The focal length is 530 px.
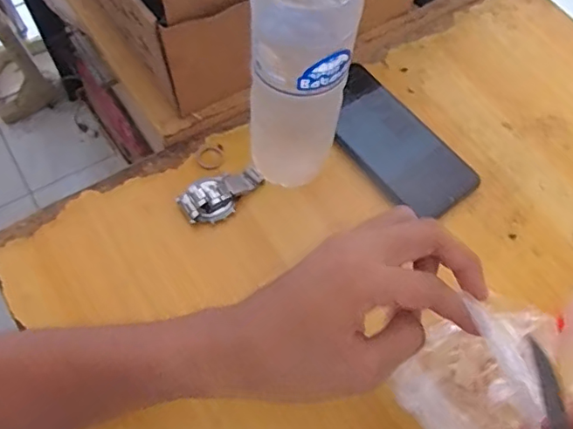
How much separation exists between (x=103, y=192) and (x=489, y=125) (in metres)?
0.343

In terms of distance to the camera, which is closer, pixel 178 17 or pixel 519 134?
pixel 178 17

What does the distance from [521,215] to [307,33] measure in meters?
0.254

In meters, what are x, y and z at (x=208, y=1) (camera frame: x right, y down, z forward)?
(-0.054, -0.149, 0.374)

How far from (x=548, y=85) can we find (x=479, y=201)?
0.156 metres

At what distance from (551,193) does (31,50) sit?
4.593 feet

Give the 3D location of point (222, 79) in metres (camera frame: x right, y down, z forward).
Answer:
(-0.053, -0.112, 0.444)

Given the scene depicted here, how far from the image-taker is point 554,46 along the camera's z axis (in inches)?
20.97

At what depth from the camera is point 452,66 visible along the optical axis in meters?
0.512

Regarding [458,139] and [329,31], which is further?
[458,139]

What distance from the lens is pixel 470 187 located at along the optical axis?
450mm

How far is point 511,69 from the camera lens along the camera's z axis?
0.514m

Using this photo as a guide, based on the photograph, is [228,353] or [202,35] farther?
[202,35]

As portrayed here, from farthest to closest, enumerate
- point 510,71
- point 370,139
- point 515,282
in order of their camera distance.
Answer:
1. point 510,71
2. point 370,139
3. point 515,282

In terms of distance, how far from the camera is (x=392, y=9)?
505 mm

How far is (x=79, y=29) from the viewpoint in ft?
1.836

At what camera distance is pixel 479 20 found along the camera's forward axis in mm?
543

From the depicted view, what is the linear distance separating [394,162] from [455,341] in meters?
0.167

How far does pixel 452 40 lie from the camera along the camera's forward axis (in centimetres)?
52.7

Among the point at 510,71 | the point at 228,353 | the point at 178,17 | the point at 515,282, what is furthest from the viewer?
the point at 510,71

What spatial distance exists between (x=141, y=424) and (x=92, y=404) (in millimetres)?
60

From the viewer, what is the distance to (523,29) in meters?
0.543

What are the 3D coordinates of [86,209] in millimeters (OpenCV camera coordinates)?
(-157, -4, 425)
